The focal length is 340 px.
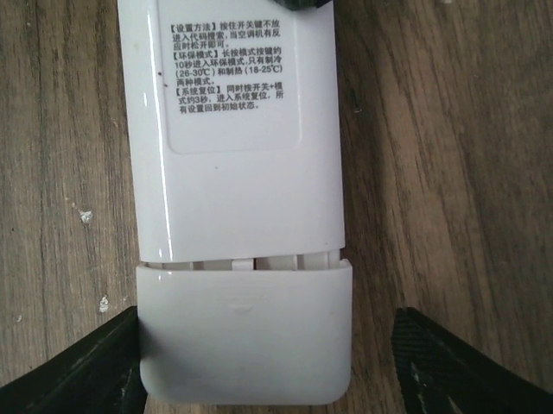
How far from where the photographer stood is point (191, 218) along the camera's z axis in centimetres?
8.1

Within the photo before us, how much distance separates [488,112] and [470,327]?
80 millimetres

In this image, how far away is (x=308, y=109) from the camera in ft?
0.268

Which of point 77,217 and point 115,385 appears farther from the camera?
point 77,217

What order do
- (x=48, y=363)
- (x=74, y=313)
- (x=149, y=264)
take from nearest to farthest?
1. (x=48, y=363)
2. (x=149, y=264)
3. (x=74, y=313)

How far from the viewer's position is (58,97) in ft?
0.413

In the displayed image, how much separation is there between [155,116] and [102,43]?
74 millimetres

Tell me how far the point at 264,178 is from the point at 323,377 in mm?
51

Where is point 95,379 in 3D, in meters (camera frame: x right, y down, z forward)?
(-0.035, 0.034, 0.064)

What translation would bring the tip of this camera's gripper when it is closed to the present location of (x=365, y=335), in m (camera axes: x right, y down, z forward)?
(0.030, 0.011, 0.024)

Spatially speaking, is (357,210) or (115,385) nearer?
(115,385)

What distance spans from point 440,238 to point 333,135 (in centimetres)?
6.6

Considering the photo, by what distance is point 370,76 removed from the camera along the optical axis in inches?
5.02

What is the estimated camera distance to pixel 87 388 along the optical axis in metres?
0.062

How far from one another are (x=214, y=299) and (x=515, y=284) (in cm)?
10.9

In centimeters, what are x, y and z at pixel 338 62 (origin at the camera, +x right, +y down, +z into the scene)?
(2.4, -5.5, 12.8)

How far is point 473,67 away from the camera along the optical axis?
0.420ft

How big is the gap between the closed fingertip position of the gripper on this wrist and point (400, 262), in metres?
0.053

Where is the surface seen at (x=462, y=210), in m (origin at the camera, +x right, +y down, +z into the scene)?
(0.069, 0.001, 0.123)

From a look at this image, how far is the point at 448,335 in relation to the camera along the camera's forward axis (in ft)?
0.239

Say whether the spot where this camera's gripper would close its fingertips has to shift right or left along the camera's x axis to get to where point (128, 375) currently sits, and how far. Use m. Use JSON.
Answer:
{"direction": "left", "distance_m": 0.037}

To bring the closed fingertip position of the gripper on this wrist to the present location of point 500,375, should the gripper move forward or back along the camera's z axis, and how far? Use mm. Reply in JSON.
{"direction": "back", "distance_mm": 38}

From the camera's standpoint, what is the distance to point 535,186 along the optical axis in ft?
0.407

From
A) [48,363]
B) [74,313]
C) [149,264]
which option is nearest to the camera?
[48,363]

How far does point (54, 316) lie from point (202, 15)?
111 millimetres

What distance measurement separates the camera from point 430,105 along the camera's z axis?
0.415ft

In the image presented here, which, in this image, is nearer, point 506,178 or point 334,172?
point 334,172
